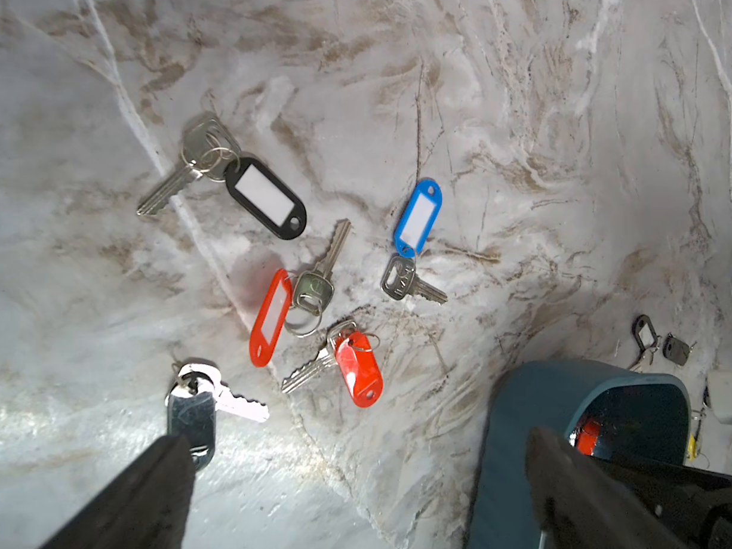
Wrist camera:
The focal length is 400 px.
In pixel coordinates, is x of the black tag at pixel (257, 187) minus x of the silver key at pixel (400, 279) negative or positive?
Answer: Negative.
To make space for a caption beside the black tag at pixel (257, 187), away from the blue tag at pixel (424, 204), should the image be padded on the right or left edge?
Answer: Left.
